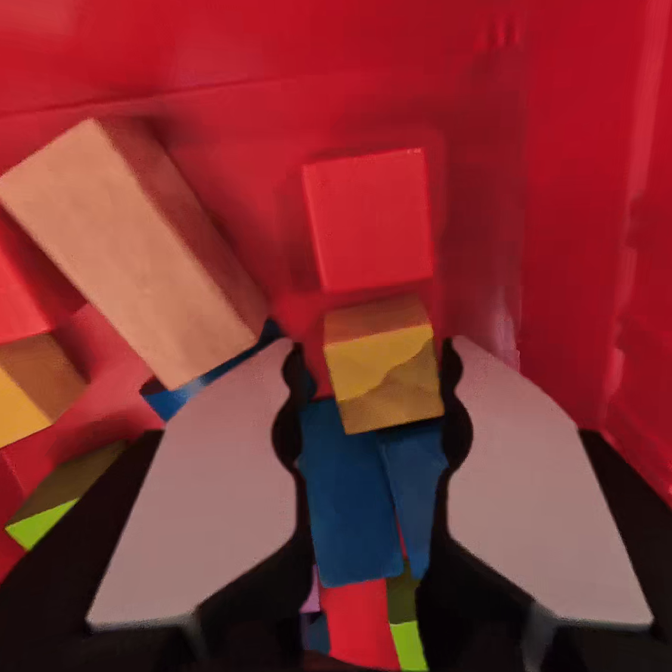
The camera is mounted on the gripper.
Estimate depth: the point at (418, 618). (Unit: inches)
6.8

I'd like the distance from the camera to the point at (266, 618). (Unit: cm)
6.9

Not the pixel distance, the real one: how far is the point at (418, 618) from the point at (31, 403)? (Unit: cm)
15.0

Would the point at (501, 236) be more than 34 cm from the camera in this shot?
no

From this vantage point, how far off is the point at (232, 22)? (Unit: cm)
8.9

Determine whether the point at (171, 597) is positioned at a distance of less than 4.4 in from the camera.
yes

